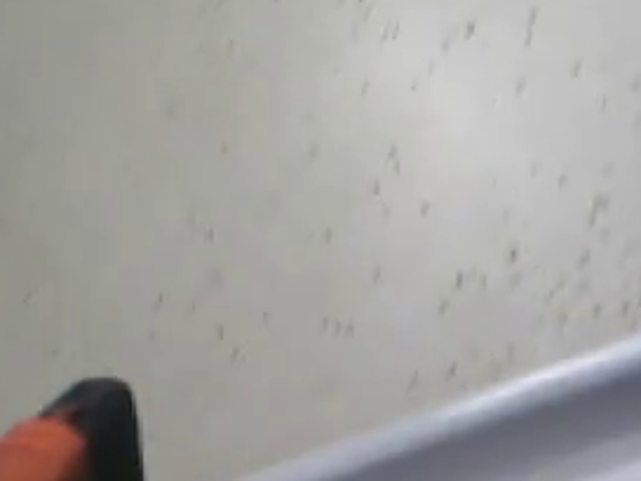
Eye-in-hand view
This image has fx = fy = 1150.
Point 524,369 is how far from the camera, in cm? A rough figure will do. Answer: 25
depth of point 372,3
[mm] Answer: 308
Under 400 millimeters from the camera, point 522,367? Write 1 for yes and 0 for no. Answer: 1
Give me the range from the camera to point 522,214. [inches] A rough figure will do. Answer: 10
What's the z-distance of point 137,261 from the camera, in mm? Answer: 328
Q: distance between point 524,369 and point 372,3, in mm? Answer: 114
